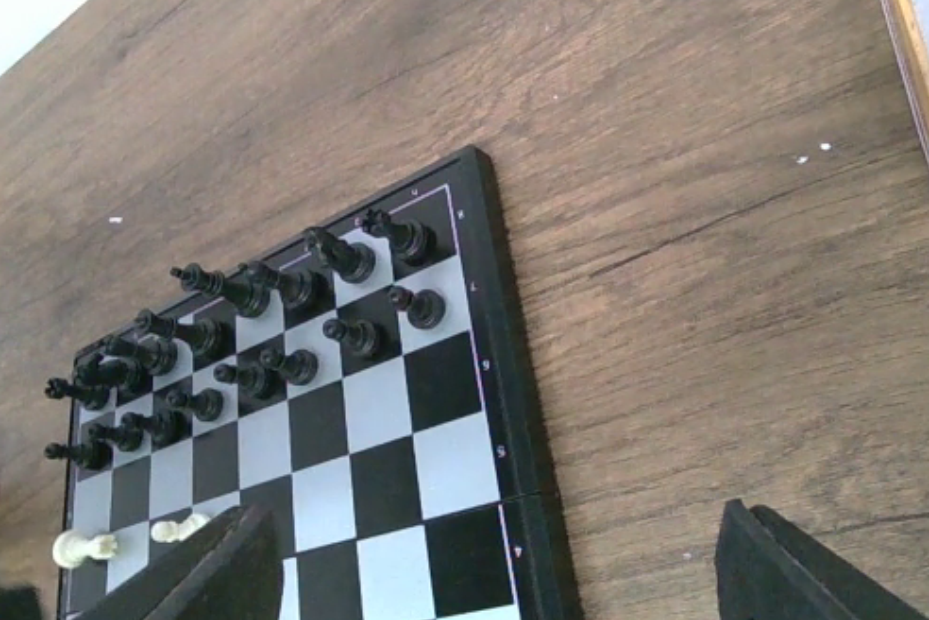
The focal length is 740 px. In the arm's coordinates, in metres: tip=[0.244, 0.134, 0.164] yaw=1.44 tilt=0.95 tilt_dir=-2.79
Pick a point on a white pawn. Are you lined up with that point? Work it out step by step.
White pawn: pixel (76, 549)
Where the gripper would land if it went straight down: (780, 559)
Gap right in the picture ≈ -0.321 m
Gap up in the picture ≈ 0.003 m
Picture right, in the arm's axes = (cos(yaw), sin(yaw)) = (cos(1.44), sin(1.44)) = (0.130, 0.991)
Picture up, in the arm's axes = (-sin(yaw), cos(yaw)) = (-0.991, 0.130)
Move = gap right × picture right + gap up × picture up = -0.321 × (0.130, 0.991) + 0.003 × (-0.991, 0.130) = (-0.045, -0.318) m
Target = tip + move = (0.244, 0.134) + (-0.045, -0.318) = (0.199, -0.184) m
Length of the move = √((-0.045)² + (-0.318)²) = 0.321 m
Lined up (within 0.02 m)? 0.321 ≥ 0.02, so no
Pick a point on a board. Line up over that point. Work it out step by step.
Board: pixel (399, 469)
Where the gripper would land if it went straight down: (780, 559)
Gap right in the picture ≈ -0.129 m
Gap up in the picture ≈ 0.031 m
Picture right, in the arm's axes = (cos(yaw), sin(yaw)) = (cos(1.44), sin(1.44)) = (0.130, 0.991)
Picture up, in the arm's axes = (-sin(yaw), cos(yaw)) = (-0.991, 0.130)
Move = gap right × picture right + gap up × picture up = -0.129 × (0.130, 0.991) + 0.031 × (-0.991, 0.130) = (-0.047, -0.124) m
Target = tip + move = (0.244, 0.134) + (-0.047, -0.124) = (0.197, 0.010) m
Length of the move = √((-0.047)² + (-0.124)²) = 0.133 m
Lined up to begin with (within 0.02 m)? 0.133 ≥ 0.02, so no
